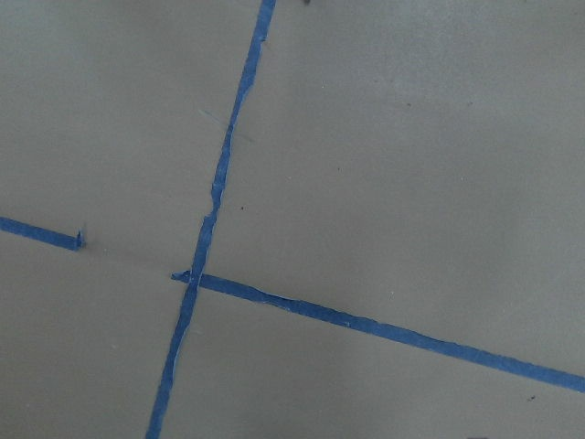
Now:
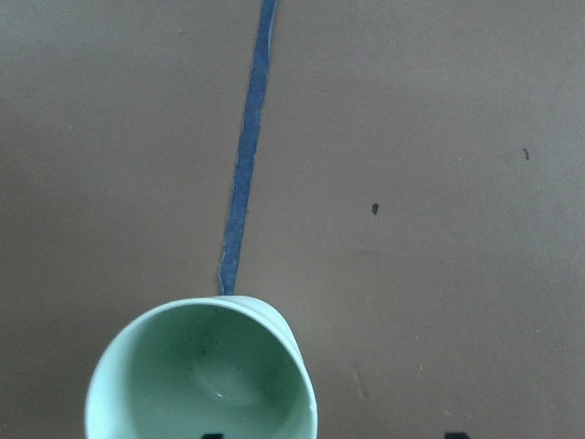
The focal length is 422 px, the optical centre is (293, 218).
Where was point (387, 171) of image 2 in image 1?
out of view
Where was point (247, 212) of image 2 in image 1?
out of view
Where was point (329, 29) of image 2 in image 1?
[221, 358]
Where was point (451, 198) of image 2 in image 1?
out of view
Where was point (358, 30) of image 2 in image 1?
[243, 362]
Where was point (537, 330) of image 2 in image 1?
out of view
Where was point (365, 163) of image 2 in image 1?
out of view
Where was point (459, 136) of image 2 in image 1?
out of view
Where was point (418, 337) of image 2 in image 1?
out of view
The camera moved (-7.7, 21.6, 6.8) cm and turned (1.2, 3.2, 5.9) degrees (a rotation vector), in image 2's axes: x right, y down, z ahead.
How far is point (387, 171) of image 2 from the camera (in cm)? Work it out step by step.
Same point in image 1: out of view, so can't triangulate
Depth ≈ 22.5 cm
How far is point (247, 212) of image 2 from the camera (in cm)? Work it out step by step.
Same point in image 1: out of view, so can't triangulate
Depth ≈ 22.7 cm
